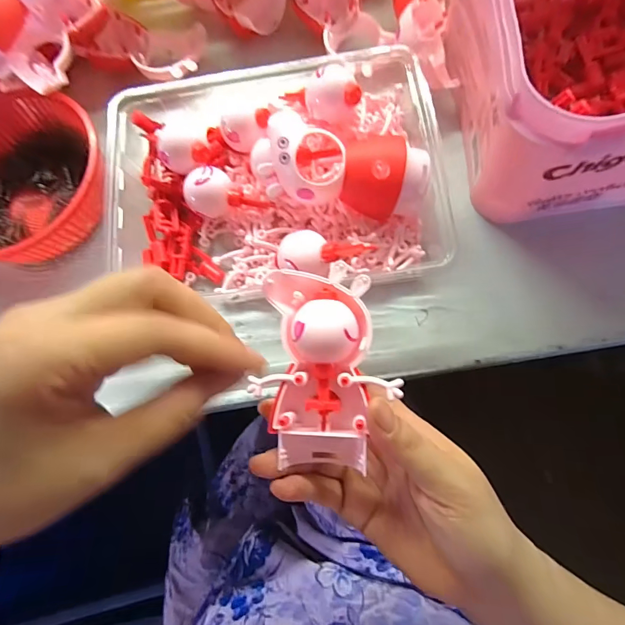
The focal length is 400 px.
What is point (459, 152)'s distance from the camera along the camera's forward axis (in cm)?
30.0

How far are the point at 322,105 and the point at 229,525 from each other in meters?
0.430

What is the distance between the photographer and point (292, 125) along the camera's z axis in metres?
0.244

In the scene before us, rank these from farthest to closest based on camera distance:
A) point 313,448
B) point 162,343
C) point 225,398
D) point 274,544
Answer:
point 274,544
point 225,398
point 313,448
point 162,343

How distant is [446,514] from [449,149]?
0.833ft

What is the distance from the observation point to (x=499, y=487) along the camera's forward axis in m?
0.798

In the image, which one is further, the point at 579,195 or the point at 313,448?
the point at 579,195

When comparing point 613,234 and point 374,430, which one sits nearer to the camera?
point 374,430

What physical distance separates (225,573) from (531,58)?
1.719 ft

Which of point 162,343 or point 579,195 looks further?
point 579,195

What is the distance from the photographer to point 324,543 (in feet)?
1.169

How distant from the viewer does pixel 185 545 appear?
457 mm

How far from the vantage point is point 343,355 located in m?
0.203

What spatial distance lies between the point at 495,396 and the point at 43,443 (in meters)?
0.845

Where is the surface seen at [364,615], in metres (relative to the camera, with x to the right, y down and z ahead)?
(0.039, 0.230, 0.301)

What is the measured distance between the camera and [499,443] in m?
0.812

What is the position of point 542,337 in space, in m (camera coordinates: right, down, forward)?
(0.151, 0.016, 0.261)

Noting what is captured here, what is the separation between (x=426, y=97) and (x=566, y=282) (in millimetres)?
155

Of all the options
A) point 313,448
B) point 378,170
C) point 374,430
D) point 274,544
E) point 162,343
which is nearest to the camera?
point 162,343

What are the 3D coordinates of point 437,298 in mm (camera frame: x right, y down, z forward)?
(86, -9, 274)

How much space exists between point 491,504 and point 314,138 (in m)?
0.246

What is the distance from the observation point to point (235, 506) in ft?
1.535

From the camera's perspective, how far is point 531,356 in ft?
0.850
